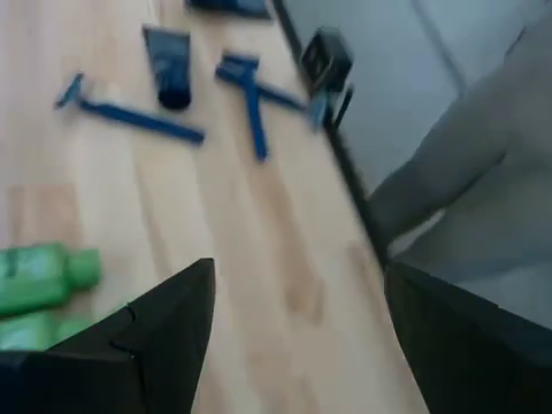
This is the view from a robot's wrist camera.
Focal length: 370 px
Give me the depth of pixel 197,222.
It's about 0.286m away.

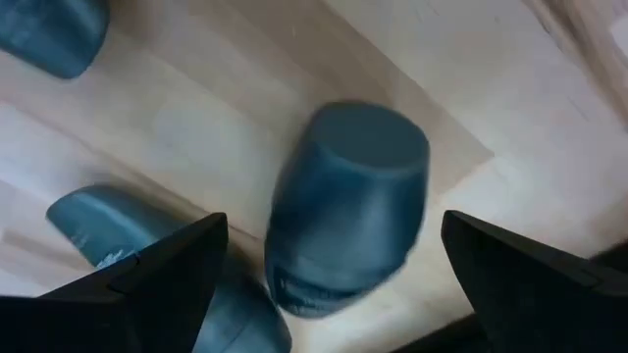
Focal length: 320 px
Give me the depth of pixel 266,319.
It's about 0.139m away.

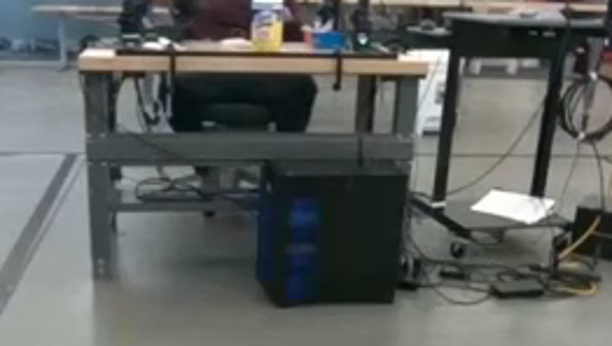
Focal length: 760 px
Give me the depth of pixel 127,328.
It's about 2.048m away.

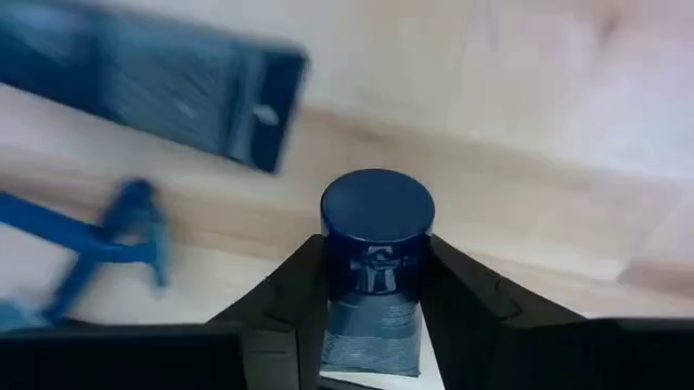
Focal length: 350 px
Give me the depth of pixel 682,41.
It's about 0.095m away.

